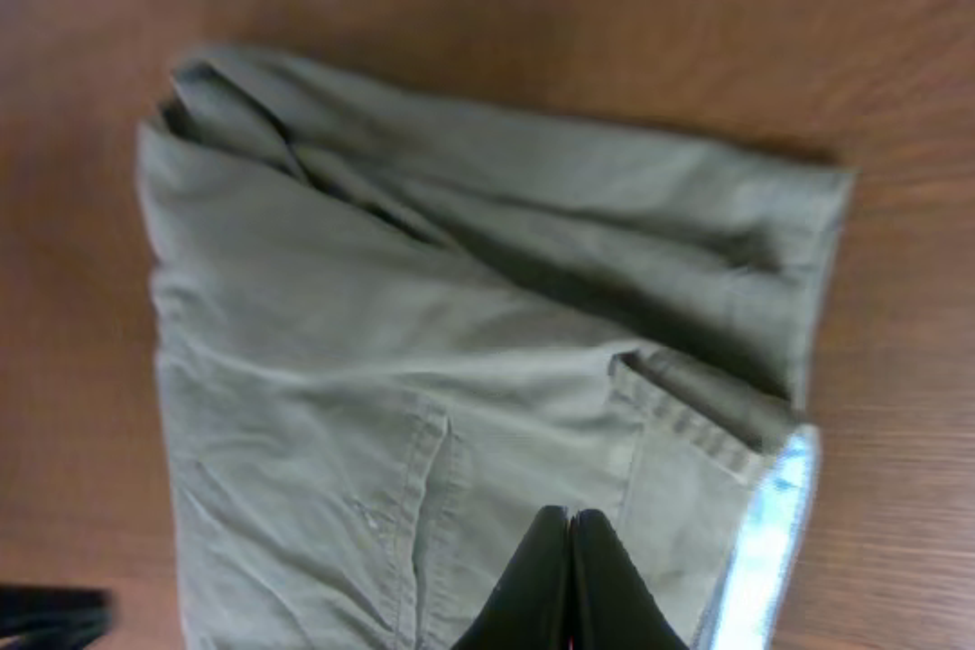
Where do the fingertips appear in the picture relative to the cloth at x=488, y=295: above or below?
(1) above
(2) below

(2)

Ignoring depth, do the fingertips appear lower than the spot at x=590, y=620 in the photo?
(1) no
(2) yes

(1)

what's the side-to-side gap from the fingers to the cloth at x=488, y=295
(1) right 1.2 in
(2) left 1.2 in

(2)

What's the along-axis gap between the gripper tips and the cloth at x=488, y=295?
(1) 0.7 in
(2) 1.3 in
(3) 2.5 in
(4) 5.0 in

(4)

